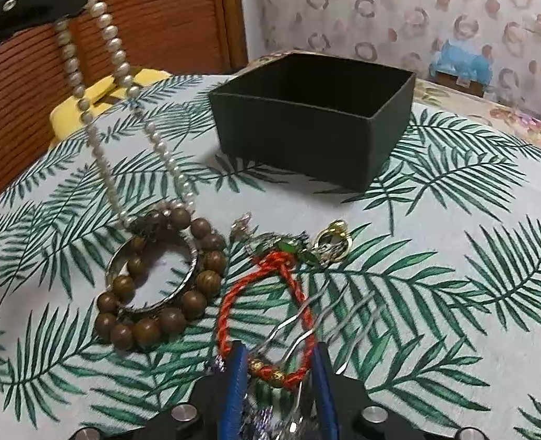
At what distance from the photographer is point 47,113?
2.468ft

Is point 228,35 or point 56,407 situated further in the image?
point 228,35

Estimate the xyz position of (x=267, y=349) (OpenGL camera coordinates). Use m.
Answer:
(-0.002, -0.059, -0.138)

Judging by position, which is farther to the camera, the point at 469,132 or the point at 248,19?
the point at 248,19

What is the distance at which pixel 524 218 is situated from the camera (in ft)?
0.601

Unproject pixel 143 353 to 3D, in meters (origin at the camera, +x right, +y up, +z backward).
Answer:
(-0.065, -0.064, -0.142)

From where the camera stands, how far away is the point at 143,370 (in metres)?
0.135

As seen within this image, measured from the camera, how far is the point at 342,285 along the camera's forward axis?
0.527ft

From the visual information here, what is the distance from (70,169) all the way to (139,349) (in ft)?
0.827

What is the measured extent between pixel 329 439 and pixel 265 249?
12.4 cm

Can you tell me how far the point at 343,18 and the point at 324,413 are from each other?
7.389 feet

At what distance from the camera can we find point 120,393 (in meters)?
0.126

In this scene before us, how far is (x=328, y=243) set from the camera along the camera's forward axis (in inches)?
7.16

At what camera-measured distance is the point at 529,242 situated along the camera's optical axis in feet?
0.549

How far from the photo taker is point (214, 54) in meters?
1.269

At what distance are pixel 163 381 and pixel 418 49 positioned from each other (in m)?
2.165

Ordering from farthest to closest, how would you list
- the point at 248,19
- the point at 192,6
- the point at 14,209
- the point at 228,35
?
the point at 248,19, the point at 228,35, the point at 192,6, the point at 14,209

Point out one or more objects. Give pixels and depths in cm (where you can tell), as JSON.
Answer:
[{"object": "jewelled hair comb", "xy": [275, 431], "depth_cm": 10.5}, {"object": "table", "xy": [516, 286], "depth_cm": 14.5}, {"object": "red cord bracelet", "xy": [264, 312]}, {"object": "wooden bead bracelet", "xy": [161, 297]}, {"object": "gold ring", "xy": [332, 239]}]
